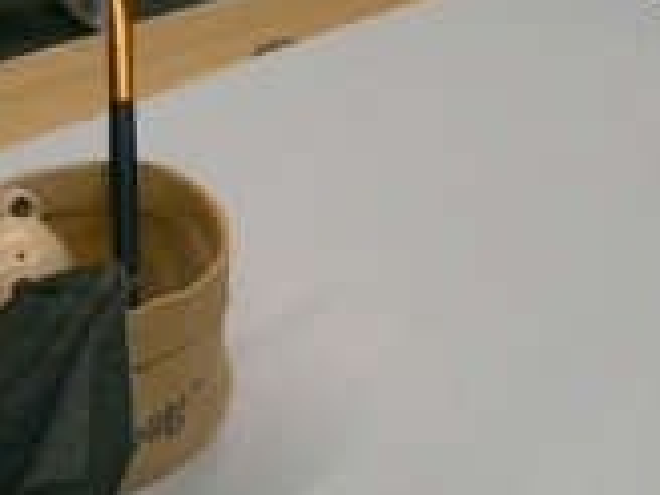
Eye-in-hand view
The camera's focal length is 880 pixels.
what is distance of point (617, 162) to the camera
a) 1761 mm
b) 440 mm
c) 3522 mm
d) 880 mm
b)
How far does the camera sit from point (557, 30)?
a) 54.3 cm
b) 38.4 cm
a)
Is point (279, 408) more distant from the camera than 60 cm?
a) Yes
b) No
b)
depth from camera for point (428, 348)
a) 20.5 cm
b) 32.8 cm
b)
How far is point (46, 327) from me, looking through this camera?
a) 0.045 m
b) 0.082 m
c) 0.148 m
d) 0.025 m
b)
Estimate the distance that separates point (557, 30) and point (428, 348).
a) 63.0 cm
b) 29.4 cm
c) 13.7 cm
b)
